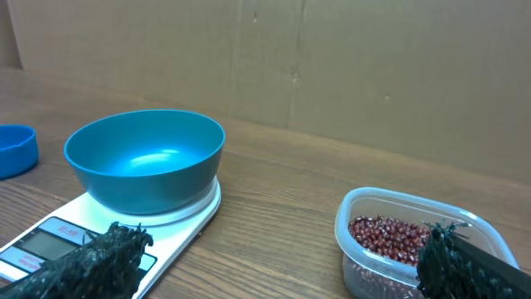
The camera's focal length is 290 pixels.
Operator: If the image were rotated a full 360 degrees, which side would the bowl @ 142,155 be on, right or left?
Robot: left
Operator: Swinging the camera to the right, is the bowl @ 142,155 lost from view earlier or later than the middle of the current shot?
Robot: earlier
